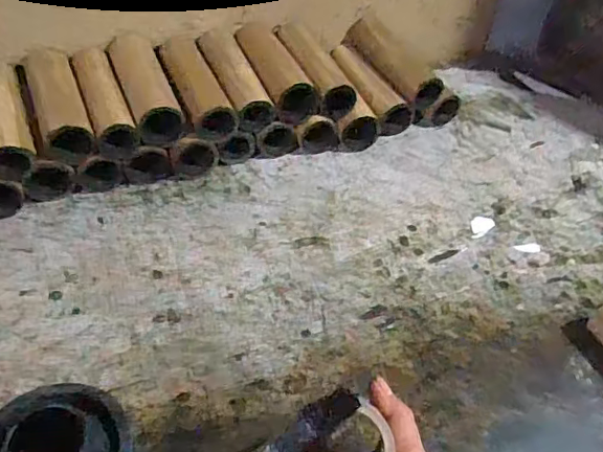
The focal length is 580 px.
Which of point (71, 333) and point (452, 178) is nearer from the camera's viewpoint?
point (71, 333)

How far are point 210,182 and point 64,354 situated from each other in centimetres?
27.6

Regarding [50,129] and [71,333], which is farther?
[50,129]

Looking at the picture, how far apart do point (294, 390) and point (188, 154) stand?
1.083 feet

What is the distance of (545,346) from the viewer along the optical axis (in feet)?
1.932

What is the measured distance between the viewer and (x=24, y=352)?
537mm

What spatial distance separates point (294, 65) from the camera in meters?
0.756

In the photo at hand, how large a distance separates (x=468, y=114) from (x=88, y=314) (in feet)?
1.960

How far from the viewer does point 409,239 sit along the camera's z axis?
26.88 inches

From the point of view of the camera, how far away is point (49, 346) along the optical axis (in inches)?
21.30

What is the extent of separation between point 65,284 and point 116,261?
5.6 centimetres

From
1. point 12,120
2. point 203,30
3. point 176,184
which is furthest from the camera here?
point 203,30

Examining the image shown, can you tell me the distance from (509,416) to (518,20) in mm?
798

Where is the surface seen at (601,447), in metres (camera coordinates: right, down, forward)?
(0.265, 0.195, 0.515)

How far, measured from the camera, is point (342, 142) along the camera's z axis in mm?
776

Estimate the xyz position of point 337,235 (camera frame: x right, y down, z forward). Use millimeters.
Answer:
(42, 12, 679)

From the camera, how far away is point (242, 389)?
525 millimetres

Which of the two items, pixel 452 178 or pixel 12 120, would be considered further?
pixel 452 178

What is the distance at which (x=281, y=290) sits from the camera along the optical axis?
2.022 ft

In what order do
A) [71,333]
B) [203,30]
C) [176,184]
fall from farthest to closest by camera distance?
[203,30], [176,184], [71,333]

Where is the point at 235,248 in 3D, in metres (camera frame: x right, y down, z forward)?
(-0.074, 0.025, 0.652)

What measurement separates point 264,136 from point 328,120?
0.086 m

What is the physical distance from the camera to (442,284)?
2.090ft
